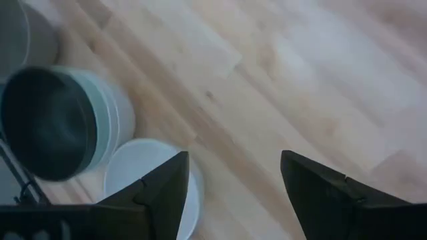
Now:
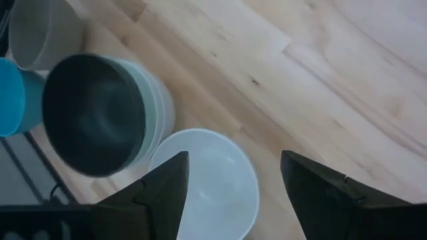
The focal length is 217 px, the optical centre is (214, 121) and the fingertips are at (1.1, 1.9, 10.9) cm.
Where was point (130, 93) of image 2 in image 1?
[79, 105]
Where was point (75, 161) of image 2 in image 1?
[34, 167]
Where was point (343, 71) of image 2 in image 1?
[287, 90]
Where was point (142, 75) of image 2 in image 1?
[96, 86]
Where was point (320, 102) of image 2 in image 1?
[266, 118]
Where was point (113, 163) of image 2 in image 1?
[67, 169]
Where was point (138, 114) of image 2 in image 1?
[87, 125]
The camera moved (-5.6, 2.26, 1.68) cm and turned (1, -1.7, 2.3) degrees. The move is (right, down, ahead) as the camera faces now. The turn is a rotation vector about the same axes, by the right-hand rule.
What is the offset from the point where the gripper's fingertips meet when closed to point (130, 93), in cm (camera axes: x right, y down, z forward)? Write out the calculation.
In image 1: (79, 105)
Lens distortion: small
With the camera's turn undone = (79, 105) rotated by (-1, 1.7, -2.3) degrees = (87, 114)
Disparity in x = 87 - 130 = -43 px
Pixels from centre = 87 - 214 = -127 px
Depth = (focal length * move right - pixels from centre * move ahead) / disparity = (217 * (-5.6) - (-127) * 1.68) / (-43) = (-1215.2 - (-213.36)) / (-43) = -1001.84 / (-43) = 23.3 cm
Right of the camera = (x - centre x) * depth / focal length = (130 - 214) * 23.3 / 217 = -9.0 cm
Down from the camera = (y - centre y) * depth / focal length = (93 - 121) * 23.3 / 217 = -3.0 cm
From the fingertips = (right, down, depth) - fingertips = (-9.0, -3.0, 23.3) - (1.1, 1.9, 10.9) = (-10.1, -4.9, 12.4) cm
Is that point where the fingertips would close? no
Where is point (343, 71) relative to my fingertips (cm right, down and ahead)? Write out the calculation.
In image 1: (287, 90)
Lens distortion: small
With the camera's turn undone = (287, 90) rotated by (-1, 1.7, -2.3) degrees = (293, 90)
Disparity in x = 293 - 343 = -50 px
Pixels from centre = 293 - 214 = 79 px
Depth = (focal length * move right - pixels from centre * move ahead) / disparity = (217 * (-5.6) - 79 * 1.68) / (-50) = (-1215.2 - 132.72) / (-50) = -1347.92 / (-50) = 27.0 cm
Right of the camera ≈ 16.3 cm
Down from the camera ≈ -6.3 cm
From the fingertips = (right, down, depth) - fingertips = (16.3, -6.3, 27.0) - (1.1, 1.9, 10.9) = (15.2, -8.2, 16.1) cm
Is that point where the fingertips would close? no
